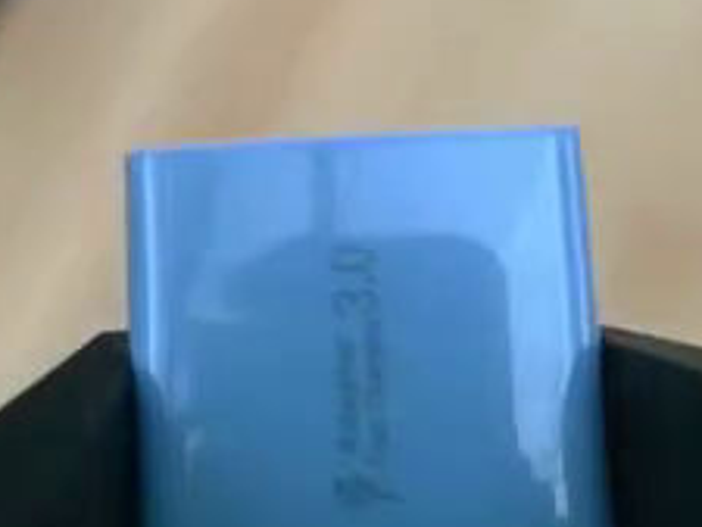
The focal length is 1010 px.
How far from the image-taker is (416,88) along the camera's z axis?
0.950 feet

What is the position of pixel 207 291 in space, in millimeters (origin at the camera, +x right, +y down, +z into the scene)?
(-14, 3, 96)

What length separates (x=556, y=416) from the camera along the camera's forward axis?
9.6cm

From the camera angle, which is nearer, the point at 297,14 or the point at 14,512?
the point at 14,512

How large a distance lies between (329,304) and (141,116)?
19.7cm

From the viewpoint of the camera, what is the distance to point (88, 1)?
0.291m

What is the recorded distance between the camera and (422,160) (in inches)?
3.88

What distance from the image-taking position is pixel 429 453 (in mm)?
94

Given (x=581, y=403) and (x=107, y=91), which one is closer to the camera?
(x=581, y=403)

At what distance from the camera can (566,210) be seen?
0.099 metres

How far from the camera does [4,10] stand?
0.942ft

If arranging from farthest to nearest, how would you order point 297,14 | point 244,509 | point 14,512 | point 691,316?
point 297,14 > point 691,316 > point 244,509 > point 14,512

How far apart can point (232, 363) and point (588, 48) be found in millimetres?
231

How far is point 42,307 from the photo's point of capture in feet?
0.846

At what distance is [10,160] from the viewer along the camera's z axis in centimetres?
27.1

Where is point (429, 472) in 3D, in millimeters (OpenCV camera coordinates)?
(7, 19, 94)

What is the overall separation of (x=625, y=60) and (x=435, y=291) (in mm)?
223

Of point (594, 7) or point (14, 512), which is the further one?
point (594, 7)

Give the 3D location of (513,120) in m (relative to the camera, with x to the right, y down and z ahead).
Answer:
(0.045, -0.041, 0.289)

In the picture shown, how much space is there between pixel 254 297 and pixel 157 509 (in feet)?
0.070

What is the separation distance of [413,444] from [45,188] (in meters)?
0.199

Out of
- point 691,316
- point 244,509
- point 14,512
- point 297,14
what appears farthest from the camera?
point 297,14

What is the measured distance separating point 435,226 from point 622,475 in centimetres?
2.9
